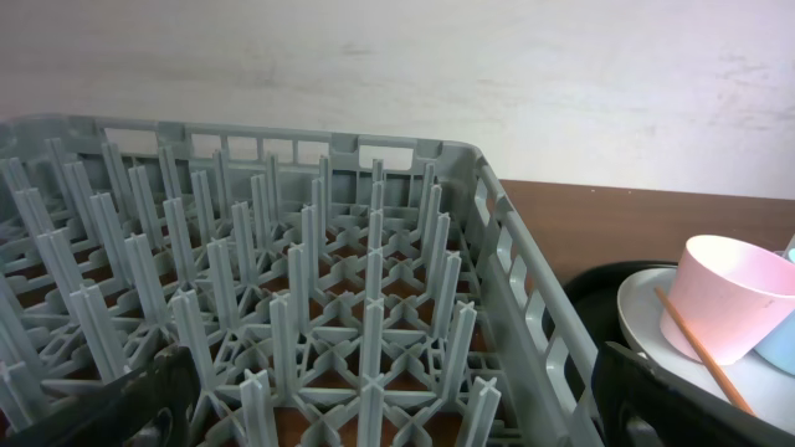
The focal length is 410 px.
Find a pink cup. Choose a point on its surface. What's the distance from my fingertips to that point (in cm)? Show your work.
Where the fingertips would meet: pixel (394, 367), depth ≈ 9.5 cm
Pink cup: pixel (733, 289), depth ≈ 27.8 cm
Ahead = object depth − fingertip depth = 27.8 − 9.5 = 18.3 cm
Right of the fingertips ≈ 23.5 cm
Down from the fingertips ≈ 1.2 cm
Distance = √(ahead² + right² + down²) = √(18.3² + 23.5² + 1.2²) = 29.8 cm
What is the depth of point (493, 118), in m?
0.589
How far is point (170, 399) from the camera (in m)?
0.084
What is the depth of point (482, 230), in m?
0.381
